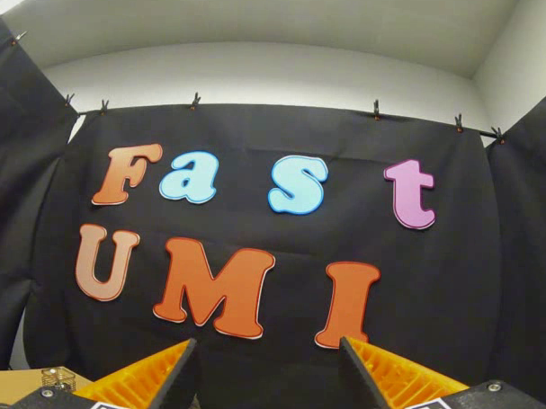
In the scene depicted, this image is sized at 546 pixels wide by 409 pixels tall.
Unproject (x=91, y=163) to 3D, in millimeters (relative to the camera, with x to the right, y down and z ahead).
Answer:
(-728, -197, 983)

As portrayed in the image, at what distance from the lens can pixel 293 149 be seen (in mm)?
910

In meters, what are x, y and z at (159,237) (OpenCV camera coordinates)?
(-0.349, 0.114, 0.835)

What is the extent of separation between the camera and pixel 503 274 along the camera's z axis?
0.668 metres

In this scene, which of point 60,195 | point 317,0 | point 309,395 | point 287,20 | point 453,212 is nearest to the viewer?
point 309,395

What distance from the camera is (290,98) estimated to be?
1813 mm

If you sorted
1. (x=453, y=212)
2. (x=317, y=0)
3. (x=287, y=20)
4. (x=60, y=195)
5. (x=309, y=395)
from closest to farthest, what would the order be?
(x=309, y=395)
(x=453, y=212)
(x=60, y=195)
(x=317, y=0)
(x=287, y=20)

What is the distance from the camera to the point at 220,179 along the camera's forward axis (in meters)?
0.887

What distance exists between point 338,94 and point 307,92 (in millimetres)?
217

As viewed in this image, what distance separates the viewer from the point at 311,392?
0.655 metres

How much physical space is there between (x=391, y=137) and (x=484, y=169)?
378mm

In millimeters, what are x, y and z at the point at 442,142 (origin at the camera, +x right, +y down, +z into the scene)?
(608, -259, 888)

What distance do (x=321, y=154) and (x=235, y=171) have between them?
27.9 centimetres

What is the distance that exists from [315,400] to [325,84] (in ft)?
6.676

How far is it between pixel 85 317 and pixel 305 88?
1944 millimetres

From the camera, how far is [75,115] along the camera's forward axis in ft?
3.517

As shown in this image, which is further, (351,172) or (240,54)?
(240,54)

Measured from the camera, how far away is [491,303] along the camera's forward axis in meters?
0.647

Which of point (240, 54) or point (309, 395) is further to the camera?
point (240, 54)

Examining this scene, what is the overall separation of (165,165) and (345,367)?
3.093 ft

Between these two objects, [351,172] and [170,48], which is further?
[170,48]

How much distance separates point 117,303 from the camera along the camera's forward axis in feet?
2.576

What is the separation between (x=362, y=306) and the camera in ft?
2.342
